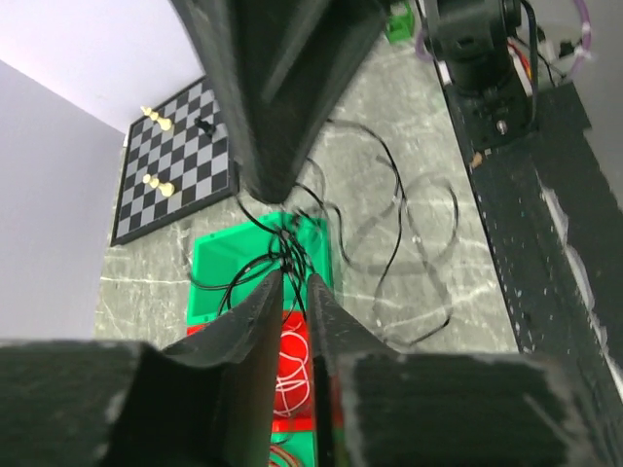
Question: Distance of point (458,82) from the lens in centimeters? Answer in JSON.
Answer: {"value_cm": 45.0}

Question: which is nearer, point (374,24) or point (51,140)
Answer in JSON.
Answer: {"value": "point (374,24)"}

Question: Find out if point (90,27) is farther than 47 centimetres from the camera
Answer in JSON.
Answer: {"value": true}

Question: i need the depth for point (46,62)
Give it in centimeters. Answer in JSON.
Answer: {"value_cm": 72.8}

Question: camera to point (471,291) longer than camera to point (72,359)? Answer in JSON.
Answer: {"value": true}

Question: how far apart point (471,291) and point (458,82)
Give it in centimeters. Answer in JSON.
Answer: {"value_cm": 24.7}

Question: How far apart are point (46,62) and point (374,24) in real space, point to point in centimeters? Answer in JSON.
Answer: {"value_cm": 83.9}

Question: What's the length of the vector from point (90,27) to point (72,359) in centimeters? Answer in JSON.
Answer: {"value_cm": 83.6}

